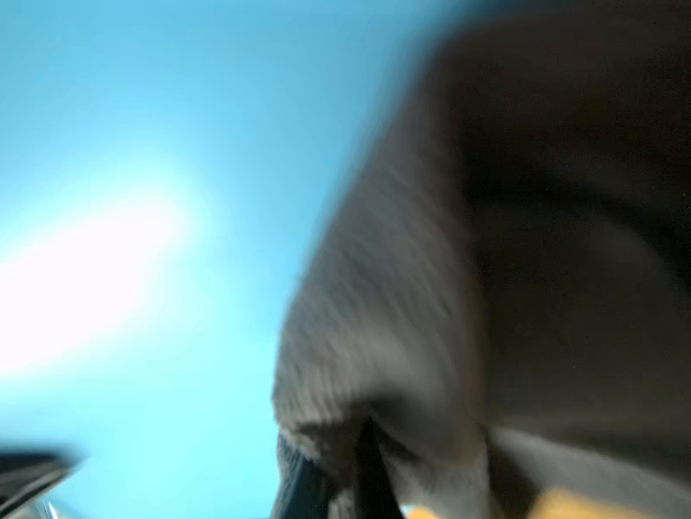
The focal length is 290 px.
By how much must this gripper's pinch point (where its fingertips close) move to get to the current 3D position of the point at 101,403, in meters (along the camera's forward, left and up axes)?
(0.001, 0.080, 0.003)

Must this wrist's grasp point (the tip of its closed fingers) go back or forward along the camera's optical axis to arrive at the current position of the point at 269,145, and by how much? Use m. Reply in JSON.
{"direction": "back", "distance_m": 0.035}

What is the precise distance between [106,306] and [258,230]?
5.0 cm

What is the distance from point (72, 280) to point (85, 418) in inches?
2.41

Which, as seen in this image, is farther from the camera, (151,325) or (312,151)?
(151,325)

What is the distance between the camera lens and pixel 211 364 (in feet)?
0.308

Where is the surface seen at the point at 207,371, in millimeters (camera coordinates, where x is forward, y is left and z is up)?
(96, 47, -36)

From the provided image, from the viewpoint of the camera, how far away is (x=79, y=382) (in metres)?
0.090

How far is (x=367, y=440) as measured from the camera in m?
0.078

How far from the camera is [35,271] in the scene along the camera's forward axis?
0.226ft

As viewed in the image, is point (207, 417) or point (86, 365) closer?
point (86, 365)

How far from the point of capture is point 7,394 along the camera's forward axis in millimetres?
88

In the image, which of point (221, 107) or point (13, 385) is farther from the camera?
point (13, 385)

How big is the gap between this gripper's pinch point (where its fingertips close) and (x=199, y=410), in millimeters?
49

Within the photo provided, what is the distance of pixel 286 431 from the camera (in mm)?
76

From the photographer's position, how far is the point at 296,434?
76 mm

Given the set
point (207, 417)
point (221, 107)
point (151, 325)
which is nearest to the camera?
point (221, 107)

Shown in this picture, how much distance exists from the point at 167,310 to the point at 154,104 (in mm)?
51

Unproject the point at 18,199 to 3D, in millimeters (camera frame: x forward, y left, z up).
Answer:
(60, 74, 13)

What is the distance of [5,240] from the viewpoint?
0.065m

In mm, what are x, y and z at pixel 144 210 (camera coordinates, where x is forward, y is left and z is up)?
(64, 47, 11)

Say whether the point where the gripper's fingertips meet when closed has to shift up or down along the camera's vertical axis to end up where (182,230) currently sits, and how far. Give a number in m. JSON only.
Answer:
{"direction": "up", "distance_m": 0.057}

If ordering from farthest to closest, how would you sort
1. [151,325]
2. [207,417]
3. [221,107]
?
1. [207,417]
2. [151,325]
3. [221,107]

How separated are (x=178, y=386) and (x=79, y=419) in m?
0.042

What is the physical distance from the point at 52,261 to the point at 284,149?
0.216 feet

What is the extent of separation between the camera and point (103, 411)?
99 millimetres
